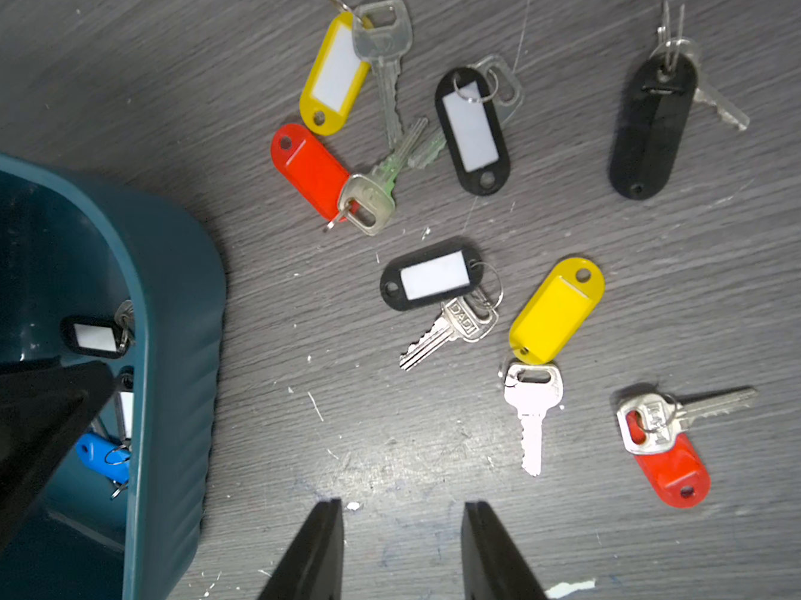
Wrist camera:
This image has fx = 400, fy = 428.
Input: Camera distance of the black-tagged key at <468, 118> (centimetres)?
Output: About 16.5 cm from the camera.
Input: Report the longest visible dimension of the red-tagged key at <313, 170>. Use centimetres.
Output: Maybe 4.1 cm.
Input: Is the width of the black-tagged key at <468, 118> above 5 cm? True or false?
Output: false
Input: Tell me if the red-tagged key at <313, 170> would slide into a 1 cm opening without touching the sides. True or false?
Output: false
Input: Please give distance of the red-tagged key at <313, 170> from the black-tagged key at <468, 118>. Use centimetres.
Output: That's roughly 7.4 cm.
Input: Estimate the camera's range to the red-tagged key at <313, 170>. Use centimetres.
Output: It's roughly 18.6 cm from the lens.
